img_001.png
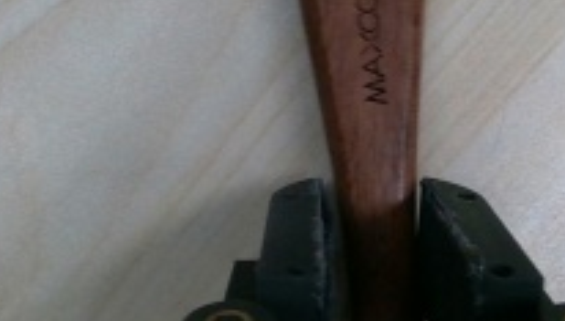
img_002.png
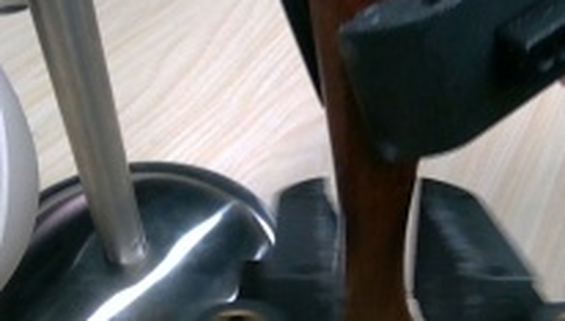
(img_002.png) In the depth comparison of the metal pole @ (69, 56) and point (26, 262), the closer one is the metal pole @ (69, 56).
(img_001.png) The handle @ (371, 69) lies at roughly 89 millimeters from the camera.
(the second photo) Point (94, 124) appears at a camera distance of 213 millimeters.
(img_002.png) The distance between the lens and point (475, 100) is 89 millimeters.
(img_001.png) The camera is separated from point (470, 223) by 80 millimeters.
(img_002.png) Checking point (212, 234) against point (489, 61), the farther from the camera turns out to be point (212, 234).
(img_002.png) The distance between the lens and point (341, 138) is 86 millimeters.
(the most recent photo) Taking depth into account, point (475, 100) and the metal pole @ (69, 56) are 145 millimeters apart.
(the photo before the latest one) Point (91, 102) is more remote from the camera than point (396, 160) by 24 millimeters.
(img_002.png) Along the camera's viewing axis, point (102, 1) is 478 millimeters out.
